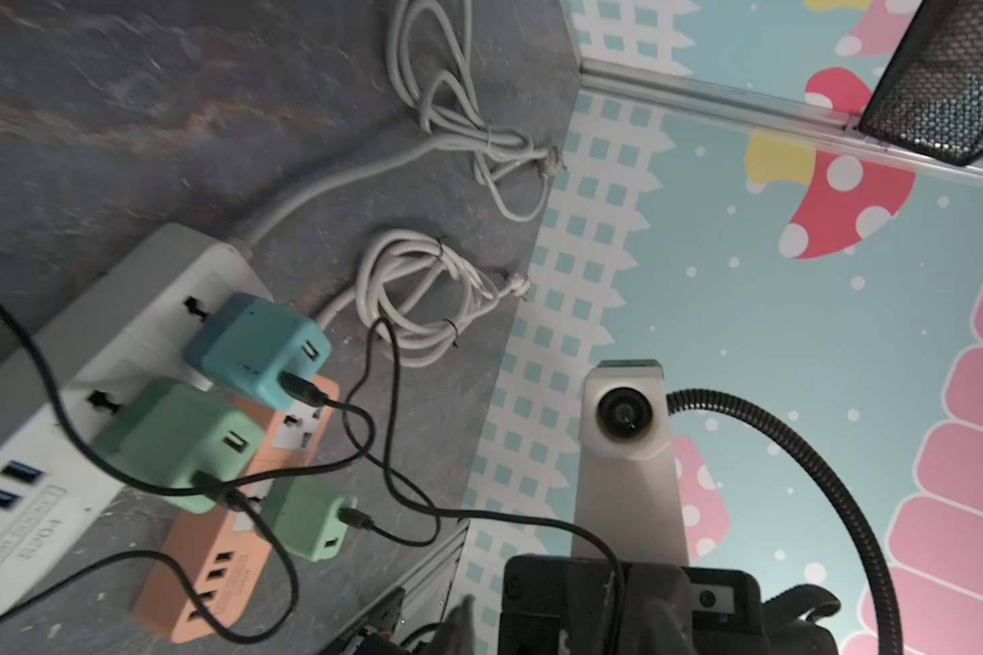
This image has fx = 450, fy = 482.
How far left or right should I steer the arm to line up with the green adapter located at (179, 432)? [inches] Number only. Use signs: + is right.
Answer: -5.9
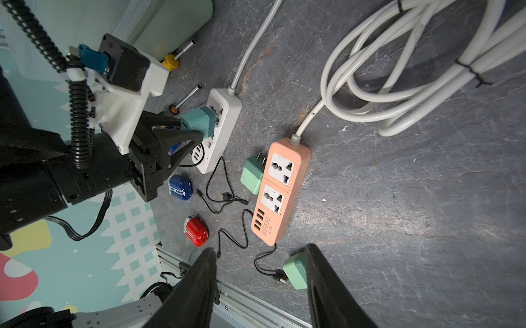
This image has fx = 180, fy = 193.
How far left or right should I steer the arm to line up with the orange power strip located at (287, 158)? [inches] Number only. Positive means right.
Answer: 1.4
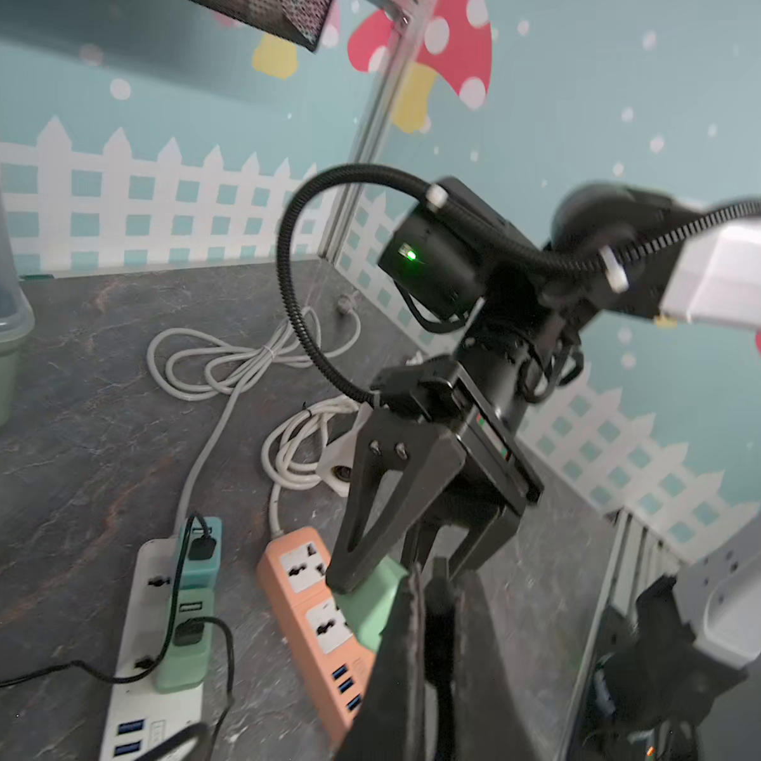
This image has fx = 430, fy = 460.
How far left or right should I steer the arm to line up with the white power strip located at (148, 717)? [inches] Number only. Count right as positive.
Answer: -6.8
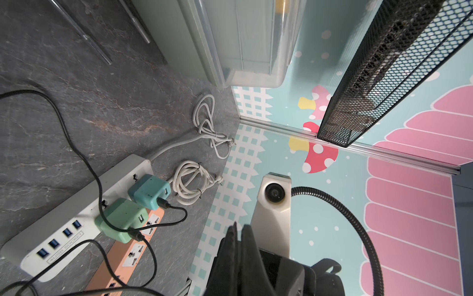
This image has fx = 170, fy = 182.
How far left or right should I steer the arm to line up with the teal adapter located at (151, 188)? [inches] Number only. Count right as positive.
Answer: -5.2
